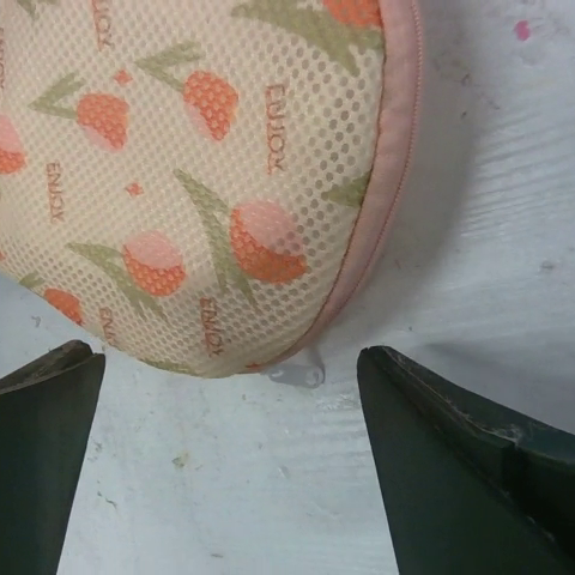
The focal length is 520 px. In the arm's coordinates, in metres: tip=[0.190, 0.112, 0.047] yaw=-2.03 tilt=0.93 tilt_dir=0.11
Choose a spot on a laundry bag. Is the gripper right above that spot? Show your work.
Laundry bag: pixel (153, 146)
Where the gripper would land: (246, 343)
Gap right in the picture ≈ -0.031 m
Gap up in the picture ≈ 0.059 m
Picture right, in the arm's axes = (cos(yaw), sin(yaw)) = (cos(-2.03), sin(-2.03)) = (-0.443, -0.896)
Picture up, in the arm's axes = (-sin(yaw), cos(yaw)) = (0.896, -0.443)
Move = gap right × picture right + gap up × picture up = -0.031 × (-0.443, -0.896) + 0.059 × (0.896, -0.443) = (0.067, 0.002) m
Goal = tip + move = (0.190, 0.112) + (0.067, 0.002) = (0.257, 0.114) m
Distance to move = √(0.067² + 0.002²) = 0.067 m
Lined up (within 0.02 m)? 0.067 ≥ 0.02, so no
